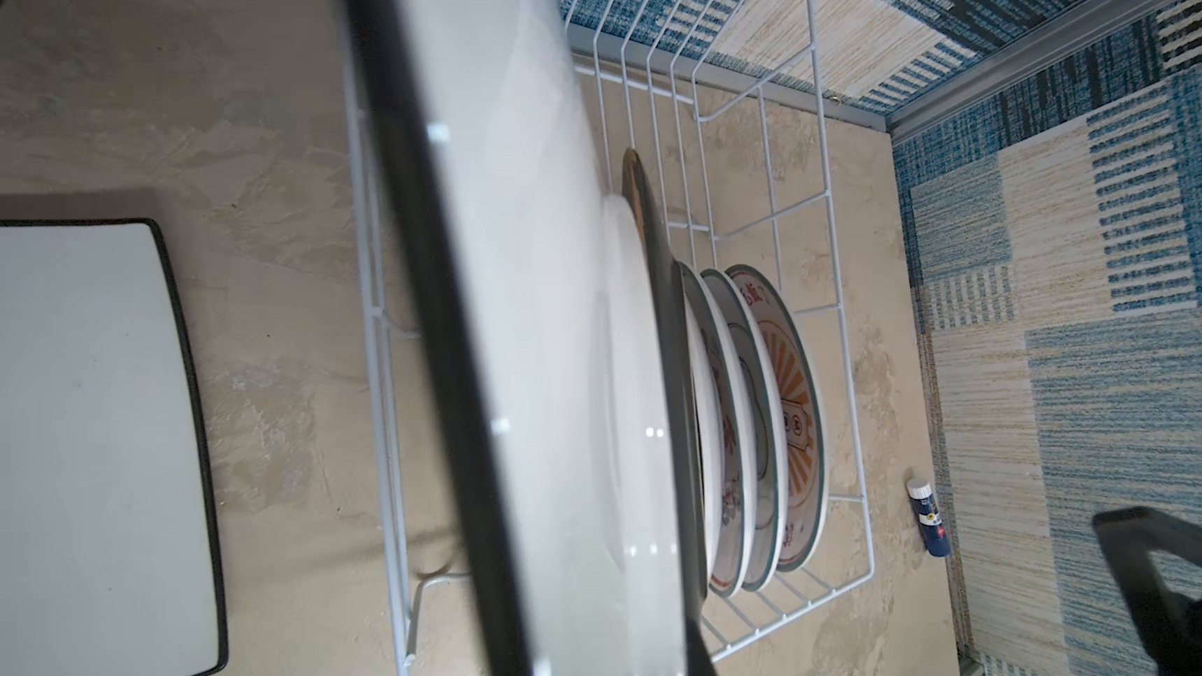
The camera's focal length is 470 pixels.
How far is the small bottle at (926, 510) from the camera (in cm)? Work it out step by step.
Real size ~ 10.1 cm
Opposite edges: (917, 479), (941, 556)
Size in pixels = sqrt((941 - 917)**2 + (556 - 479)**2) = 81 px
Distance from the camera = focal length * real size / size in pixels = 470 * 10.1 / 81 = 58.6 cm
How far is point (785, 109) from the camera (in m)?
0.53
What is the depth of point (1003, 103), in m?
0.58
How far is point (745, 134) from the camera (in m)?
0.49
